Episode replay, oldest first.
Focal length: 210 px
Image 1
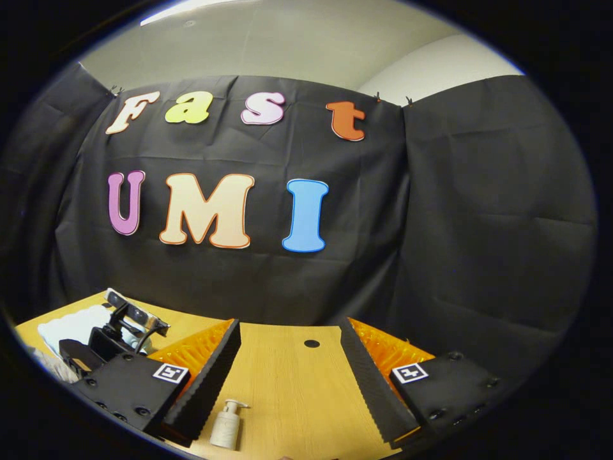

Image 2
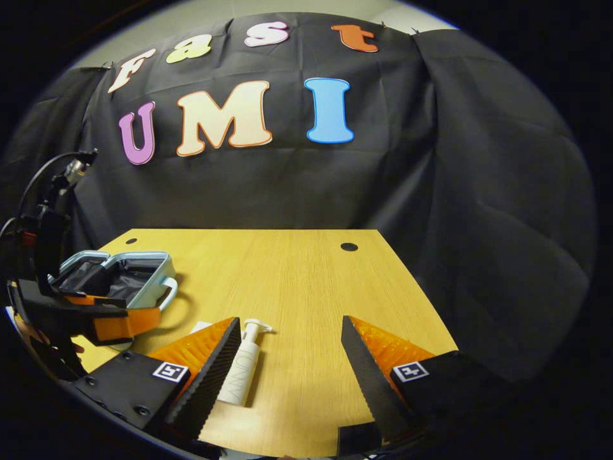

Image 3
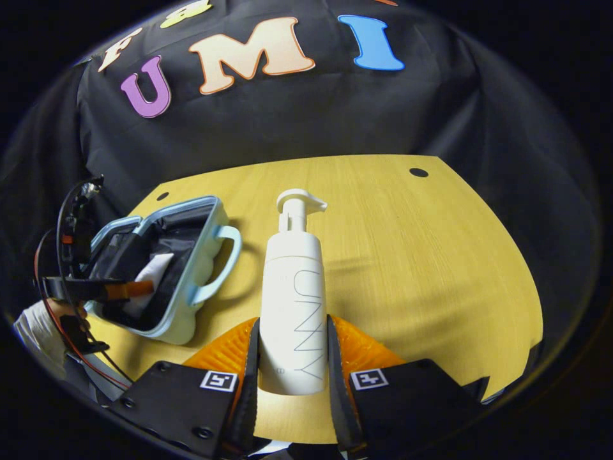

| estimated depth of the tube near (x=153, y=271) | 32.7 cm |
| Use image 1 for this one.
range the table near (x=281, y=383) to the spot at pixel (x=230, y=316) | 43.9 cm |
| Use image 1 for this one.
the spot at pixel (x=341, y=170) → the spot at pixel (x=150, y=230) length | 91.2 cm |
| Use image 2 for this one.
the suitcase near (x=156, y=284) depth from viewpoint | 37.0 cm |
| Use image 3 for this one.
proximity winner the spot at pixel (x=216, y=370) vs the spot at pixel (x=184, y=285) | The spot at pixel (x=216, y=370) |
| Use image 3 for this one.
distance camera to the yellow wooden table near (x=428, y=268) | 29.6 cm |
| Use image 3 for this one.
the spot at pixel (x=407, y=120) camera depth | 55.5 cm |
